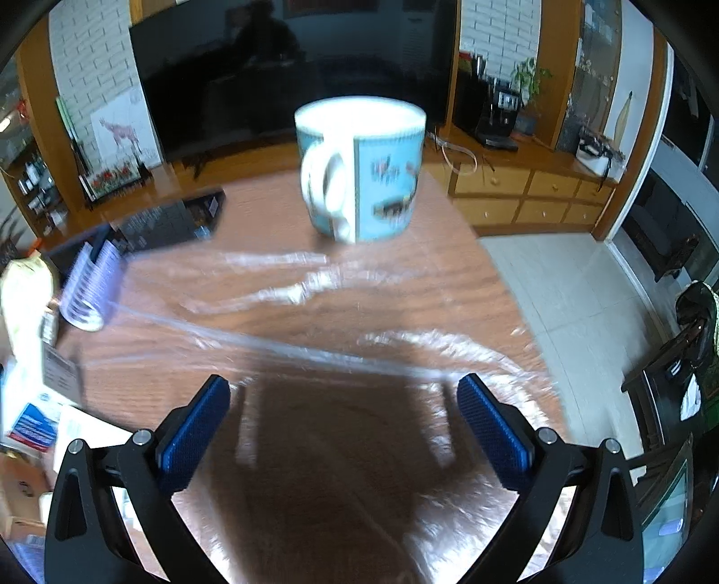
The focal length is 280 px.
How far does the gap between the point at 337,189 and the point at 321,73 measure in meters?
1.00

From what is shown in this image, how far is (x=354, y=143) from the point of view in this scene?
115 mm

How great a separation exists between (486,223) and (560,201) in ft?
1.78

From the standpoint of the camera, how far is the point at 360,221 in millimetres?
154

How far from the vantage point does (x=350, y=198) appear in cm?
13.9

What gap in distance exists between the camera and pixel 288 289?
0.529 feet

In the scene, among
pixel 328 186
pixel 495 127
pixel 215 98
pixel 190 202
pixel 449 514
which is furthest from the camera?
pixel 495 127

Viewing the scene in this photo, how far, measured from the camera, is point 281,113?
33.79 inches

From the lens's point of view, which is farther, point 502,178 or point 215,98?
point 502,178

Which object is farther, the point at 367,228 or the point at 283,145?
the point at 283,145

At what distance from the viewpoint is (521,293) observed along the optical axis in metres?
1.13

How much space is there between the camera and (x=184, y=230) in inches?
7.60

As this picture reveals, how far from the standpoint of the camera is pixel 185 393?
0.408 ft

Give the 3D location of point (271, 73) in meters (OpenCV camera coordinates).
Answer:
(-0.271, -0.826, 0.715)

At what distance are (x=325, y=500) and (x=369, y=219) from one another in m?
0.15

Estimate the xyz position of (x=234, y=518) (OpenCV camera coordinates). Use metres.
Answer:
(-0.050, 0.097, 0.089)

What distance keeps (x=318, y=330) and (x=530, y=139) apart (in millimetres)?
1776
